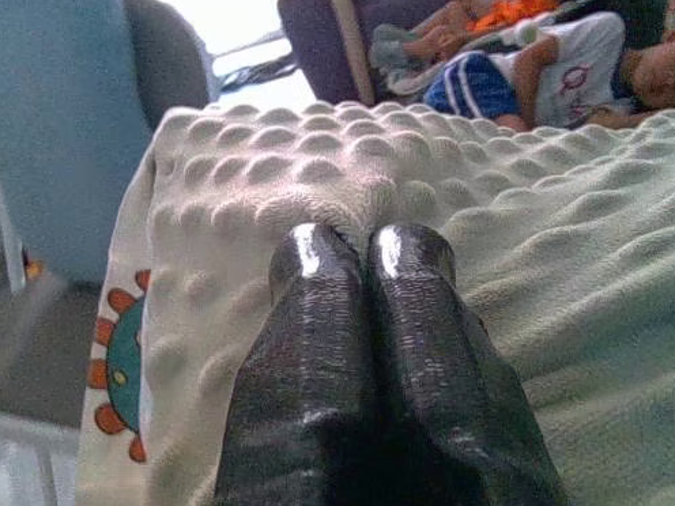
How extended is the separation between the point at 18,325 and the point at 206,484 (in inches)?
32.04

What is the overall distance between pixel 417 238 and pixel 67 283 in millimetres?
848

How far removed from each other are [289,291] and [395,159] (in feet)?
0.24

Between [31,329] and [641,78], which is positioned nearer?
[31,329]

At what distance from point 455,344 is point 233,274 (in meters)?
0.07

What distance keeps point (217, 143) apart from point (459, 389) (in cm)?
12.7

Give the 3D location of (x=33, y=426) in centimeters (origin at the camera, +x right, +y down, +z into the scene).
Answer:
(-33.6, 19.2, 60.8)

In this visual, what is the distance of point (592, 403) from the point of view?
0.300ft

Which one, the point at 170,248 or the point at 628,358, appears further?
the point at 170,248

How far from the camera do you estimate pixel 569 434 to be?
0.09m

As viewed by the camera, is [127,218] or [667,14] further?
[667,14]

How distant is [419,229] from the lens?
92 mm

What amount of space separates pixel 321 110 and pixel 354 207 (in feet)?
0.26

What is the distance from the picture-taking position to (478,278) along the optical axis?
11.6cm

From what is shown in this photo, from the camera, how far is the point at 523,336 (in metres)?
0.10

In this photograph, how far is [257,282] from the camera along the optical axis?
113mm

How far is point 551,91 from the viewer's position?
1.01 m

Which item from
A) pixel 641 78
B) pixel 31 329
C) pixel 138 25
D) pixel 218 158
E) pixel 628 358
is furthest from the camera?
pixel 641 78

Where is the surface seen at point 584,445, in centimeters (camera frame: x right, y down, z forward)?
(3.8, 2.9, 8.7)

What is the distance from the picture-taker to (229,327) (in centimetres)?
11.2

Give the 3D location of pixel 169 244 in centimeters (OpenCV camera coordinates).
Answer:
(-4.2, -0.2, 13.9)

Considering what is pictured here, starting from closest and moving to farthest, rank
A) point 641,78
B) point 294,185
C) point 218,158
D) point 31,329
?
point 294,185 → point 218,158 → point 31,329 → point 641,78

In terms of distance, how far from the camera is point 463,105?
1.00m
